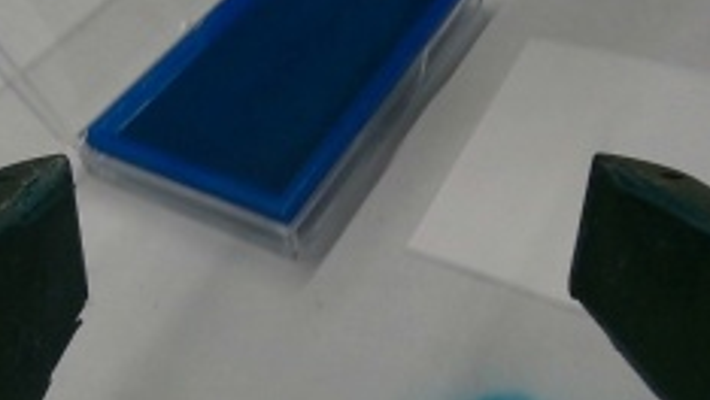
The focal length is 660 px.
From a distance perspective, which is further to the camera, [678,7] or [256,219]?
[678,7]

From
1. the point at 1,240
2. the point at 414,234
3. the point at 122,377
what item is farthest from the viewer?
the point at 414,234

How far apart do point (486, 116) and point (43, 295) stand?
172 mm

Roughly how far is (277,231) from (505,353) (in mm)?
69

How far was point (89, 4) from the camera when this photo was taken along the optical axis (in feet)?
0.98

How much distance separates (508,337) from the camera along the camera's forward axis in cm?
17.1

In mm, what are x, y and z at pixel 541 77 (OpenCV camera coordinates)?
(63, -42, 235)

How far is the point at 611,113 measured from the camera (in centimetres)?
22.1

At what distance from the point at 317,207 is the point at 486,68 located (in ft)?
0.29

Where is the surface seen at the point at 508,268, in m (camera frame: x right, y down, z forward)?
(0.042, 0.019, 0.185)

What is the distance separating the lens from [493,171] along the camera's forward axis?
20.9 centimetres

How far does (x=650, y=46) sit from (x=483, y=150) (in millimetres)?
75

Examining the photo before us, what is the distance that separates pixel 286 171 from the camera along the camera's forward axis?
7.75 inches

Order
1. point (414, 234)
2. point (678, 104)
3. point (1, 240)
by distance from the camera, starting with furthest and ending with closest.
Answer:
point (678, 104), point (414, 234), point (1, 240)

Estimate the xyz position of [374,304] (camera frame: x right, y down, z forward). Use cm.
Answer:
(0.5, 2.9, 18.0)

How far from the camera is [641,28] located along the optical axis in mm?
247

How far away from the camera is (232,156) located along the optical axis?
20.4 centimetres

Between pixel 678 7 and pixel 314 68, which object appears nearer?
pixel 314 68

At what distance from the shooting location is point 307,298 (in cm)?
18.4

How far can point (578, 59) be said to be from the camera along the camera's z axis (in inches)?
9.44

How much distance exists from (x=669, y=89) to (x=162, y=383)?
0.601ft

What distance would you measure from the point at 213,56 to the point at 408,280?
11.3cm

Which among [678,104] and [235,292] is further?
[678,104]
